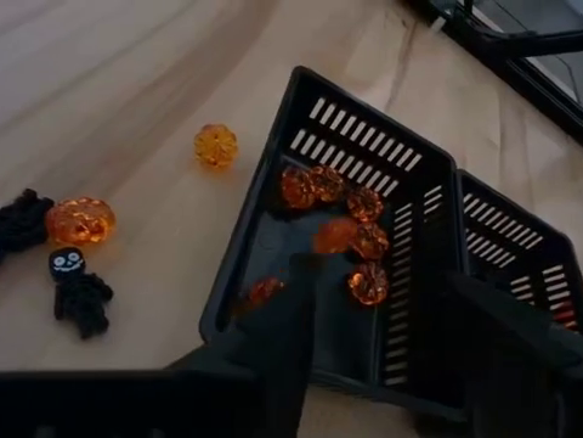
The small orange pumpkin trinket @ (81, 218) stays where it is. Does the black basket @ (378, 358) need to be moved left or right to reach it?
left
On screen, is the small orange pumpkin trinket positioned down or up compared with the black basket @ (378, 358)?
up
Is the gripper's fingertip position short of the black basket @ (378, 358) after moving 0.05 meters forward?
Yes
